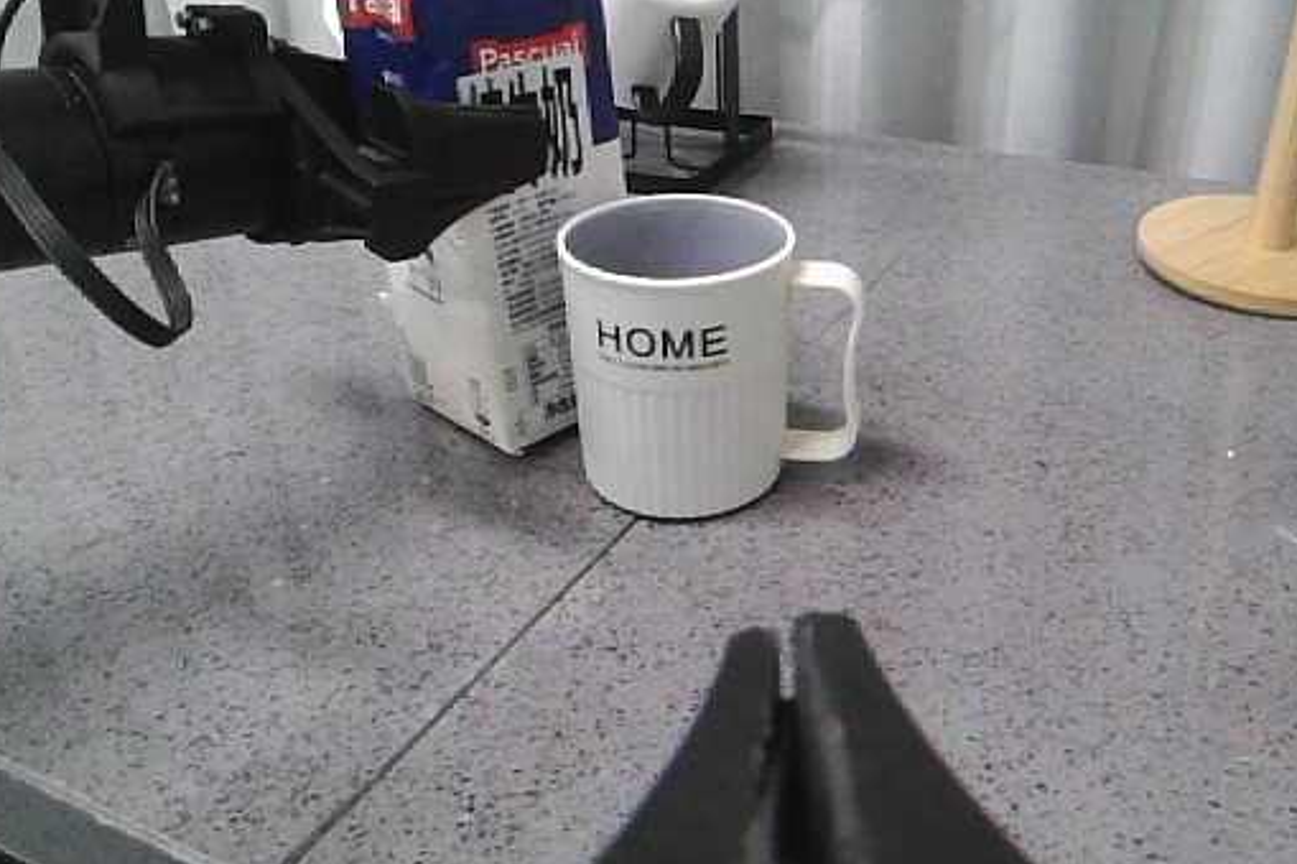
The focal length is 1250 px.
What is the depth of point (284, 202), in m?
0.40
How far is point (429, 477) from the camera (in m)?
0.48
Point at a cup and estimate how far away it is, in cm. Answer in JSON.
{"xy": [663, 319], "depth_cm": 40.7}
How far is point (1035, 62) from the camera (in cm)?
80.2
